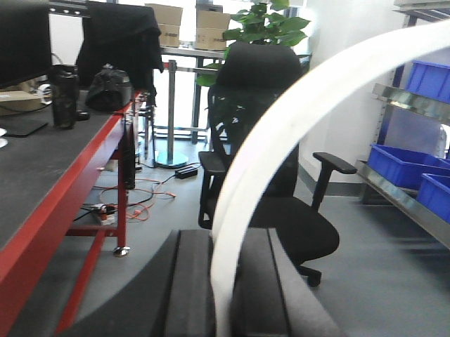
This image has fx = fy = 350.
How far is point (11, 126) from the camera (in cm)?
115.4
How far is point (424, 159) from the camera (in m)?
2.303
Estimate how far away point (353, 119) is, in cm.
234.0
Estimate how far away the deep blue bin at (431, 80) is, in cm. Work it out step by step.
Physical span ≈ 16.4 cm
Opposite edges: (427, 96), (436, 64)
Span in the image = √((436 − 427)² + (96 − 64)²) = 33 px
Distance from the camera = focal length × physical span ÷ span in the image = 350 × 16.4 ÷ 33 = 173.9 cm
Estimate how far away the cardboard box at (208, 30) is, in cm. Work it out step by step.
Physical span ≈ 19.7 cm
Opposite edges: (197, 30), (223, 31)
Span in the image = √((223 − 197)² + (31 − 30)²) = 26 px
Distance from the camera = focal length × physical span ÷ span in the image = 350 × 19.7 ÷ 26 = 265.2 cm
